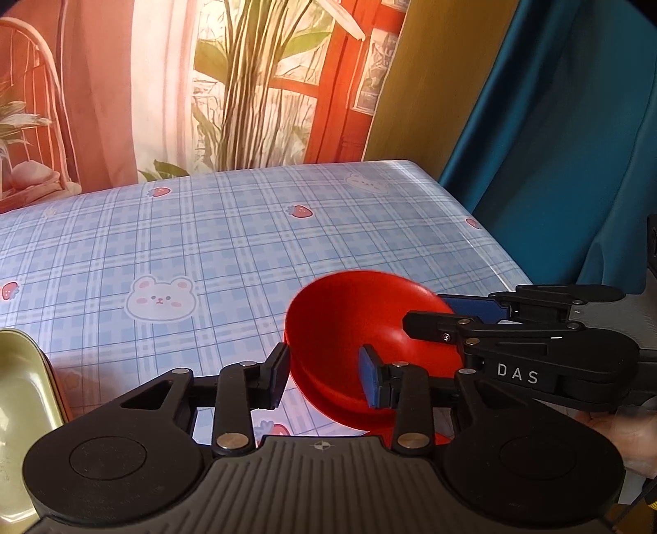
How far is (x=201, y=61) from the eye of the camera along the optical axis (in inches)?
12.31

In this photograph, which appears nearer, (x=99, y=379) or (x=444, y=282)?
(x=99, y=379)

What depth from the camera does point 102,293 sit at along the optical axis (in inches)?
8.62

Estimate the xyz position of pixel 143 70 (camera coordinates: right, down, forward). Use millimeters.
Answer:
(-237, -269, 287)

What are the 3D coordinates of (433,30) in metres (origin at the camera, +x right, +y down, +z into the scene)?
(0.187, -0.414, 0.374)

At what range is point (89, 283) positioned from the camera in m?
0.22

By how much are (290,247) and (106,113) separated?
1.104 ft

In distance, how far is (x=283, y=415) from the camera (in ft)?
0.64

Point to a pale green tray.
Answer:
(20, 394)

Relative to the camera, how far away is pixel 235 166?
0.46 m

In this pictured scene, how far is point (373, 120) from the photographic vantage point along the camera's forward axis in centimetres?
46.2

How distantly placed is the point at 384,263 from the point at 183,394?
0.882 feet

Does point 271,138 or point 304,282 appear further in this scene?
point 271,138

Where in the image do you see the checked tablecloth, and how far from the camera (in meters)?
(230,238), 0.297 meters

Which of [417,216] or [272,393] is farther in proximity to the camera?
[417,216]

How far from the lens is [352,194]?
0.40 metres

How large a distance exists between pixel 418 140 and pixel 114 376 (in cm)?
63.3

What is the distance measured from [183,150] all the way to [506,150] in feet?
1.91

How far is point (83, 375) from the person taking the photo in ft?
0.56
